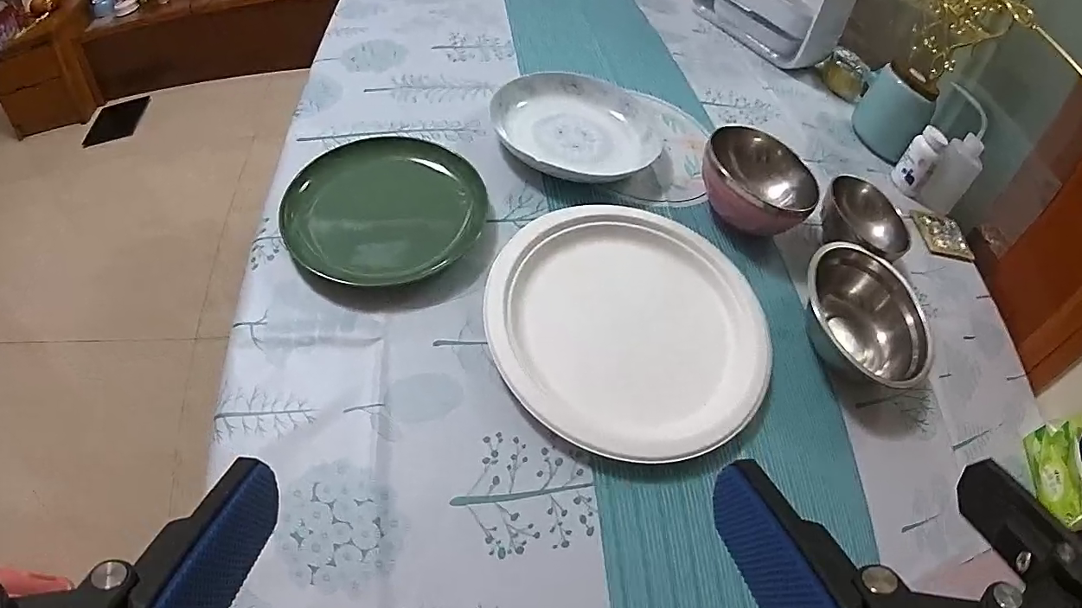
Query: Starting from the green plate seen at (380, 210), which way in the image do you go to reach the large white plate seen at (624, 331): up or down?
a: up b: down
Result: b
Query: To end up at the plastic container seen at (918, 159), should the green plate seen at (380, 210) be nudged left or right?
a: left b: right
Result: b
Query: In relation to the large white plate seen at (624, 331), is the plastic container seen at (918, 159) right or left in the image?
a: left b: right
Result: b
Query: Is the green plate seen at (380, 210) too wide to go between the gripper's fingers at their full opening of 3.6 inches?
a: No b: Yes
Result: b
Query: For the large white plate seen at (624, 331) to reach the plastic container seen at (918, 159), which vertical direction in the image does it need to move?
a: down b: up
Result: b
